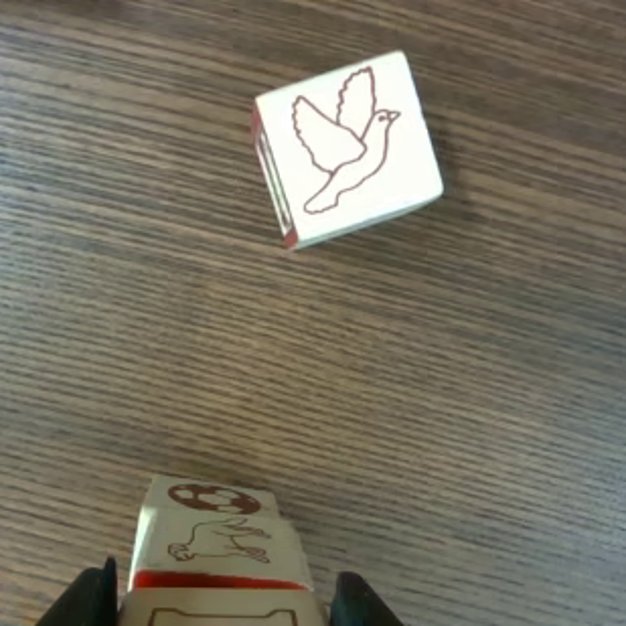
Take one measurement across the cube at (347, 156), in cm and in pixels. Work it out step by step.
Real size ≈ 3.0 cm
Edges: (322, 76), (369, 223)
Size in the image = sqrt((369 - 322)^2 + (223 - 76)^2) = 154 px
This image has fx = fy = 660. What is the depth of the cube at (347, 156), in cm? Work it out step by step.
Depth = focal length * real size / size in the image = 660 * 3.0 / 154 = 12.9 cm
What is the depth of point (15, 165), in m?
0.162
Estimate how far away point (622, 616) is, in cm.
17.1
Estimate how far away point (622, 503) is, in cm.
16.8
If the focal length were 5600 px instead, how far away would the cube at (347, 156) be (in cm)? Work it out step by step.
Depth = focal length * real size / size in the image = 5600 * 3.0 / 154 = 109.1 cm
